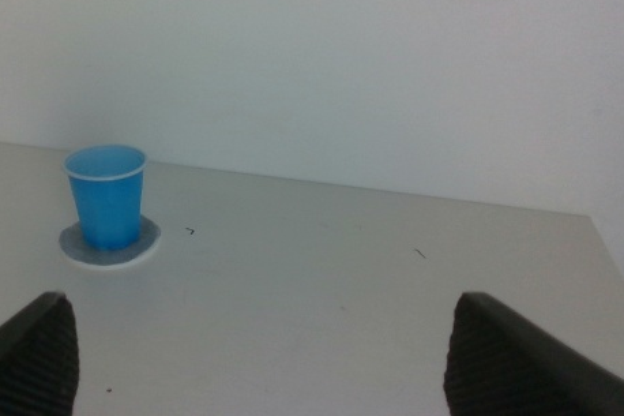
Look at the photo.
(1) Tell me the sideways distance I'd have to cover to line up with the cup at x=102, y=168.
A. 5 inches left
B. 5 inches right
Solution: A.
